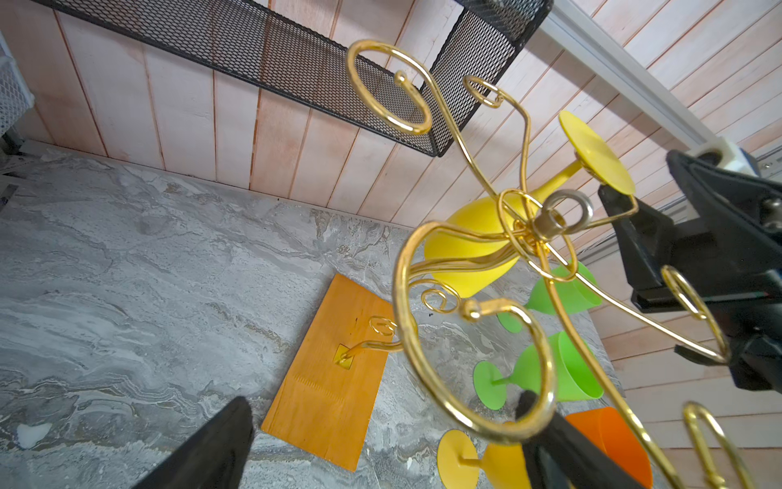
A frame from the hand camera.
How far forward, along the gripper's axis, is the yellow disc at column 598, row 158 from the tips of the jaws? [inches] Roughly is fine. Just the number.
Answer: 5
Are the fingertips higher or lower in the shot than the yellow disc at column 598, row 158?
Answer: lower
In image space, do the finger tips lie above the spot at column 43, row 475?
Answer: yes
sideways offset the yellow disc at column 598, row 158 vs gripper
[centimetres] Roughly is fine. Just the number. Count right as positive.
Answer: 15
